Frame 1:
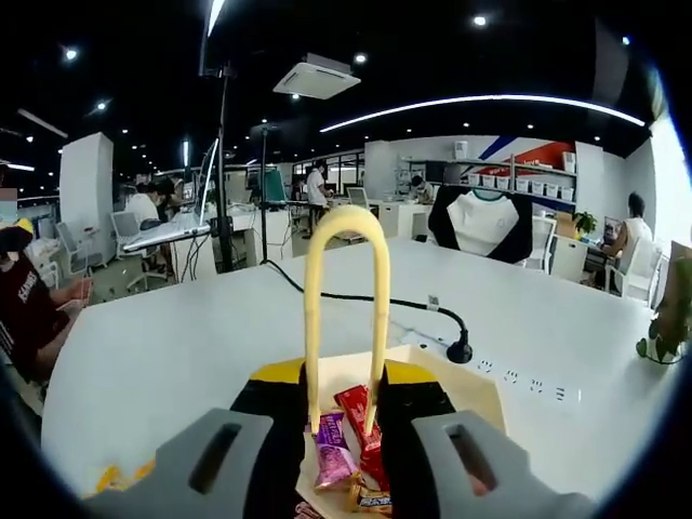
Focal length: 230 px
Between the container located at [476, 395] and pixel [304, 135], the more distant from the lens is pixel [304, 135].
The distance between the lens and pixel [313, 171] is 3843 mm.
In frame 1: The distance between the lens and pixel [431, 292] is 452 mm.
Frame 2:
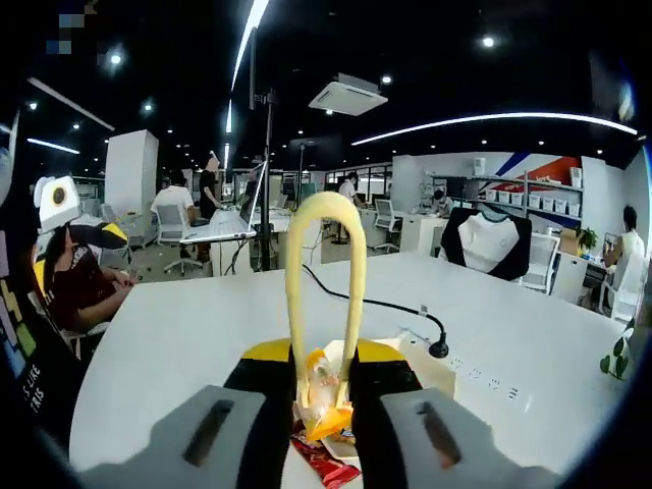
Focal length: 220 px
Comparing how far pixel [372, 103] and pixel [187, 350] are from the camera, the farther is pixel [372, 103].
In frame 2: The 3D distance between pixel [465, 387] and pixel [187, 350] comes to 435 mm.
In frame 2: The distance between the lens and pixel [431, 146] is 4690 mm.
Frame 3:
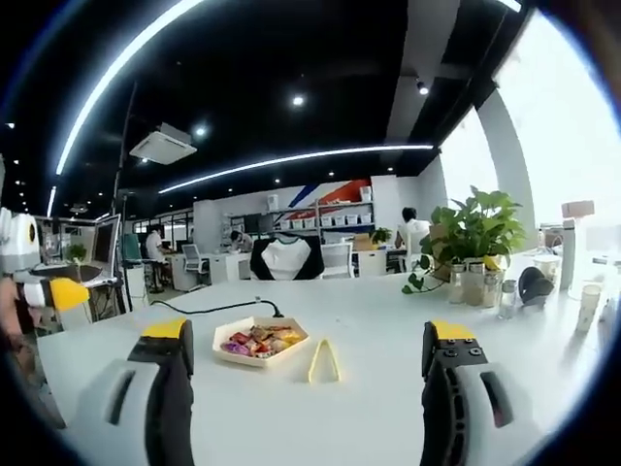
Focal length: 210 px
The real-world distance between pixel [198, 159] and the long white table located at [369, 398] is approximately 4513 mm.
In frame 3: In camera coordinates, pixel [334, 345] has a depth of 379 mm.
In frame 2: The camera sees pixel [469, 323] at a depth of 370 mm.
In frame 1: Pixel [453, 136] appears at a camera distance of 4199 mm.
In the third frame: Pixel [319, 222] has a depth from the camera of 5022 mm.
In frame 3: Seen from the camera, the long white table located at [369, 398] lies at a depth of 201 mm.
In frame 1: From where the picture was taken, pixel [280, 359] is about 260 mm away.
